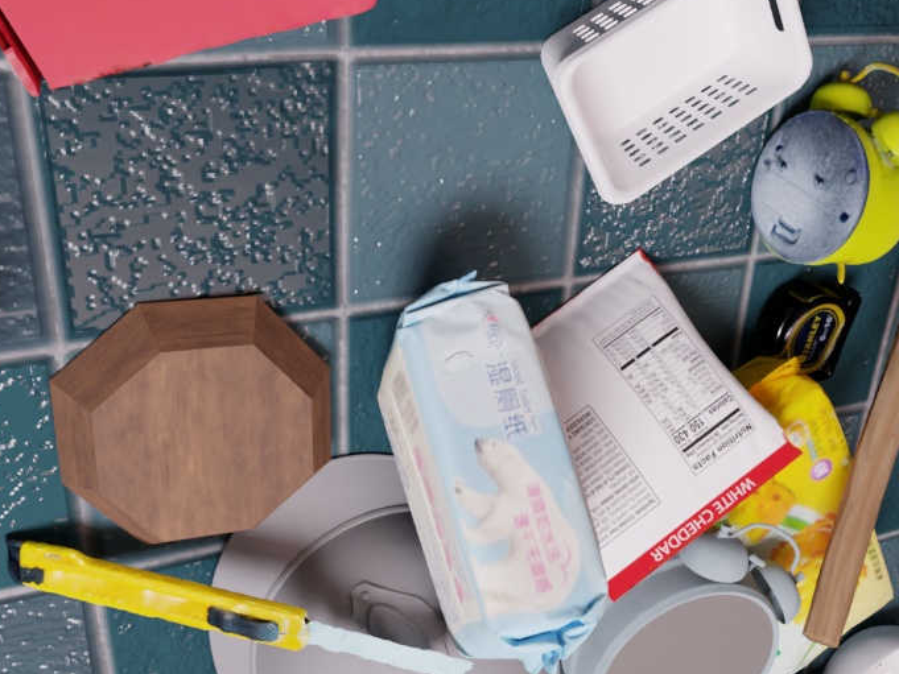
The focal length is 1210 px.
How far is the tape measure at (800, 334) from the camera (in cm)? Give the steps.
Opposite edges: (850, 286), (813, 379)
Actual size ≈ 6.1 cm
Size in the image = √((850 − 813)² + (379 − 286)²) = 100 px
Depth = focal length × actual size ÷ size in the image = 1210 × 6.1 ÷ 100 = 73.8 cm
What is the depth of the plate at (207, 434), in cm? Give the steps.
Opposite edges: (52, 415), (331, 415)
Actual size ≈ 13.1 cm
Size in the image = 331 − 52 = 279 px
Depth = focal length × actual size ÷ size in the image = 1210 × 13.1 ÷ 279 = 56.8 cm
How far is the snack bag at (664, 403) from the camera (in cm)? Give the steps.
Opposite edges: (547, 316), (709, 527)
Actual size ≈ 14.4 cm
Size in the image = √((709 − 547)² + (527 − 316)²) = 266 px
Depth = focal length × actual size ÷ size in the image = 1210 × 14.4 ÷ 266 = 65.5 cm
